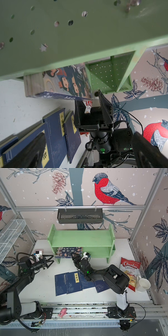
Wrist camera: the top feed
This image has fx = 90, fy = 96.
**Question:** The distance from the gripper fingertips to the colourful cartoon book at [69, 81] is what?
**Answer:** It's 9.2 cm.

